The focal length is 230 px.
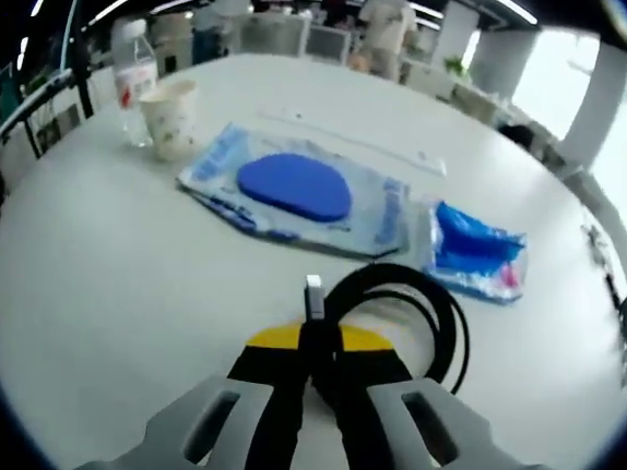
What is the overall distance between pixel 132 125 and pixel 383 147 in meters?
0.348

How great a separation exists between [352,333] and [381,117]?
15.95 inches

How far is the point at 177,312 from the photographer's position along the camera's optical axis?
0.423 feet

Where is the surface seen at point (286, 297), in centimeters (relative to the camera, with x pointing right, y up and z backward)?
(-1.8, -4.2, -15.1)

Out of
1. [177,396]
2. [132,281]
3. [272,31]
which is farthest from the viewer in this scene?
[272,31]

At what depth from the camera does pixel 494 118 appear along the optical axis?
1.916 metres

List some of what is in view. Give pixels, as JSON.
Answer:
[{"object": "coiled black cable", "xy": [436, 311]}]

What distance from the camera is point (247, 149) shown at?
229mm

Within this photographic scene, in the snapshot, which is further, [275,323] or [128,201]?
[128,201]

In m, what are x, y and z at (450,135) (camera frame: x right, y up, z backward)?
(0.301, 0.215, -0.410)

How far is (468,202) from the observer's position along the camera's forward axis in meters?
0.258

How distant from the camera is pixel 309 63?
2.100 ft

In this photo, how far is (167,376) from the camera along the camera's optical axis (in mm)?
101

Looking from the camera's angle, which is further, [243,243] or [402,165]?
[402,165]

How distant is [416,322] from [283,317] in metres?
0.096

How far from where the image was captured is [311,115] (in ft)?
1.100

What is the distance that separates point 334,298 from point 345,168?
14.6 centimetres

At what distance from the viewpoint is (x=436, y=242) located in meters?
0.170
